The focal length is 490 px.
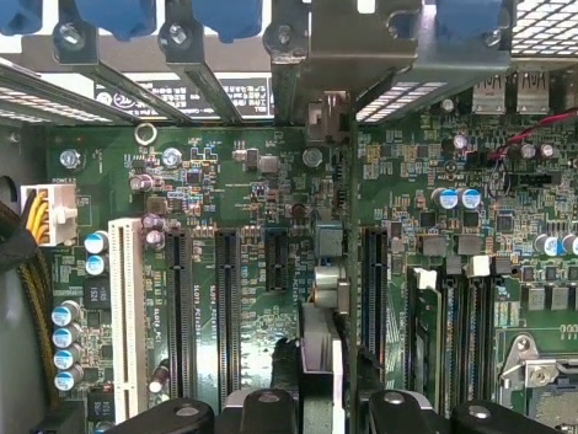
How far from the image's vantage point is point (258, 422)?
0.311 ft

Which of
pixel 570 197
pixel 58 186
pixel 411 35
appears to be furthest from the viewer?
pixel 570 197

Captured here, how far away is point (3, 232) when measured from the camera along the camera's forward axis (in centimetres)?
16.0

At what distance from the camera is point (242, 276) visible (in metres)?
0.206

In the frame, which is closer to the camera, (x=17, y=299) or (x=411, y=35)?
(x=411, y=35)

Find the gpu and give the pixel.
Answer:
[324, 315]

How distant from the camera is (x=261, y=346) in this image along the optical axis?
0.209 metres

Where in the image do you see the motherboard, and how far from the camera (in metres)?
[522,218], 0.207 metres

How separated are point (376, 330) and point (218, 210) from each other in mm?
84

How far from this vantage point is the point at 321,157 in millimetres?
203

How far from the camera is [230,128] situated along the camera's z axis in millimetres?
202

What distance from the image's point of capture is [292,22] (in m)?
0.093

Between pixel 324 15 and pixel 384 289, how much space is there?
0.449 feet

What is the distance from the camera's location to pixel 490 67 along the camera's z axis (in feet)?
0.312

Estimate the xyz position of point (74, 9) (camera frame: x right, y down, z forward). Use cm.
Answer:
(-4.0, -3.9, 9.0)

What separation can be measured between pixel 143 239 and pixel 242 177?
0.158 feet

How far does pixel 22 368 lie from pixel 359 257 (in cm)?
14.3

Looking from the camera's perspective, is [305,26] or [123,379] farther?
[123,379]

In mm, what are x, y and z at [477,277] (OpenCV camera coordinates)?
(75, 24, 192)
